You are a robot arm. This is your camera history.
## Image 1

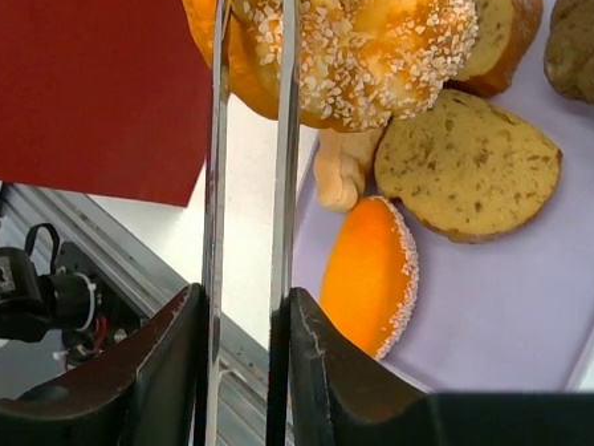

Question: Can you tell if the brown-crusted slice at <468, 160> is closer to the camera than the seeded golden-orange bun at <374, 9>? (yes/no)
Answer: no

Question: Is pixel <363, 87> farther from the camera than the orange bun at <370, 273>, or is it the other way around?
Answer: the orange bun at <370, 273>

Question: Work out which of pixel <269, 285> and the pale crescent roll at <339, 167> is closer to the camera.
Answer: the pale crescent roll at <339, 167>

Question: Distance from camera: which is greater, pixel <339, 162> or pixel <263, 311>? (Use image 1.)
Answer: pixel <263, 311>

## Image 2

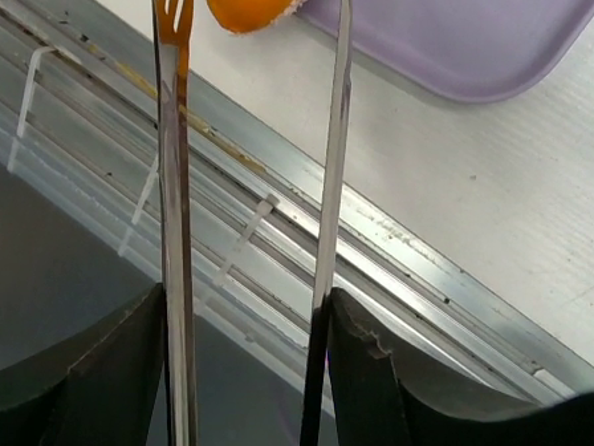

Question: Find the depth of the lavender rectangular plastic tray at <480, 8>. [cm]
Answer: around 22.3 centimetres

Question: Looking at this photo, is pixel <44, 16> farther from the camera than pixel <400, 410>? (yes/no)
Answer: yes

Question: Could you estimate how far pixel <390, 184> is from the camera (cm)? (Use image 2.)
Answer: around 26.8 centimetres

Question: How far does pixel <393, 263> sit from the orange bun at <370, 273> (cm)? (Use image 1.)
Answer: around 1.5 centimetres

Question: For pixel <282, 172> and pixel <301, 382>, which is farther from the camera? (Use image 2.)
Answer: pixel <301, 382>

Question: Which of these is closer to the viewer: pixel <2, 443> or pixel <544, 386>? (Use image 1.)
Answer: pixel <2, 443>

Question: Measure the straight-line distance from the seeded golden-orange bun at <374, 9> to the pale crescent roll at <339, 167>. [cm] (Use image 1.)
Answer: around 18.7 centimetres

